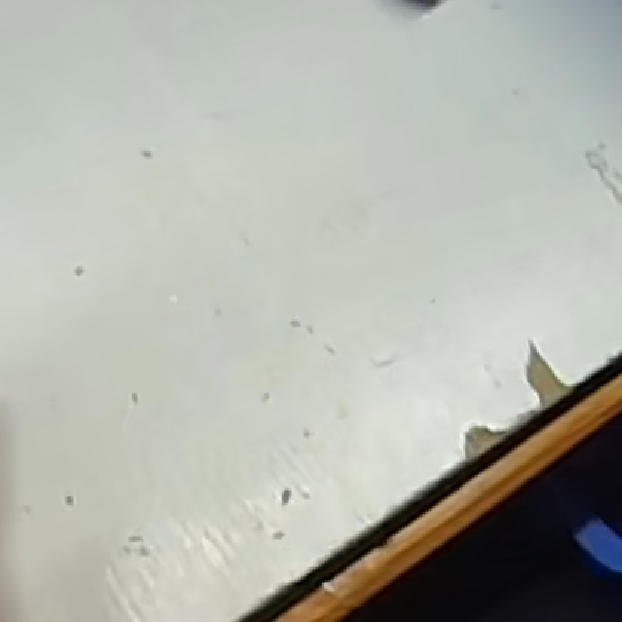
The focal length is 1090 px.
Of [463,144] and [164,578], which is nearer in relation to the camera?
[164,578]

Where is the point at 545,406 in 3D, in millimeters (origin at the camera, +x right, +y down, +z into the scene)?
(91, 37, 432)

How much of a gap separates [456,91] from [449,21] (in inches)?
1.41

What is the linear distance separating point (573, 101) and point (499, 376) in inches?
5.23

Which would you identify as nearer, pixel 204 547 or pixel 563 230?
pixel 204 547

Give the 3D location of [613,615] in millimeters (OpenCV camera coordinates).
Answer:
(160, 161, 587)

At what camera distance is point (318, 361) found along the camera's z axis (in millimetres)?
432

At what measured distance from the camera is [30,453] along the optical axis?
1.362 feet

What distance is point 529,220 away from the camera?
46.2 centimetres

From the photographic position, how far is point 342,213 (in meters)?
0.458

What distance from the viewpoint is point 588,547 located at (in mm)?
607

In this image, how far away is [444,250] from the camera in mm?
455

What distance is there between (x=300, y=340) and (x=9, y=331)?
0.117m

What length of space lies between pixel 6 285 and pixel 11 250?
0.016m

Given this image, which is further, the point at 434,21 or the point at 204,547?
the point at 434,21

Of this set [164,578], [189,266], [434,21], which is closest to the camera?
[164,578]

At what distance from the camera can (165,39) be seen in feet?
1.600

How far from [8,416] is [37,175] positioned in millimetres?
107

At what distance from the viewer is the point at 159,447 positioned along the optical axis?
1.376ft

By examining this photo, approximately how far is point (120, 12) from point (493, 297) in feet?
0.692

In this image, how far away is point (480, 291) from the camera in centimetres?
44.9

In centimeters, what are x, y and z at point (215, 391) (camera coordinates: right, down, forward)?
(-3.7, 3.1, 42.8)

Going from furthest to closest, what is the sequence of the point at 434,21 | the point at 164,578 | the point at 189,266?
the point at 434,21 → the point at 189,266 → the point at 164,578
